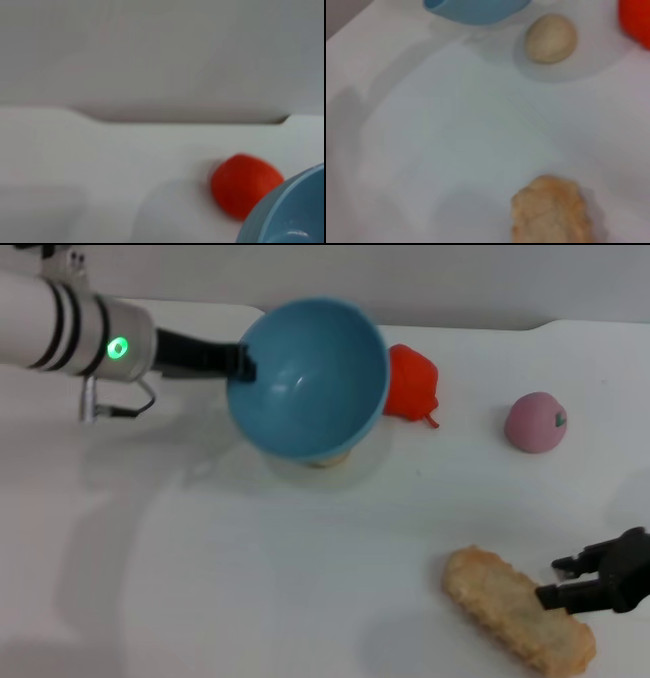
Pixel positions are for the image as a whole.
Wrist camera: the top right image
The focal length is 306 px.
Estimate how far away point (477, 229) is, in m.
0.294
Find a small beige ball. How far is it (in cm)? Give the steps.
Location: (550, 38)
Opposite edges: (525, 38), (577, 38)
Size in pixels = 577 - 525 = 52 px
True size ~ 6.1 cm
Depth = focal length * true size / size in pixels = 306 * 6.1 / 52 = 35.9 cm
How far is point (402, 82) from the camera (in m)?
0.478
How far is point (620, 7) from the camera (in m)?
0.328
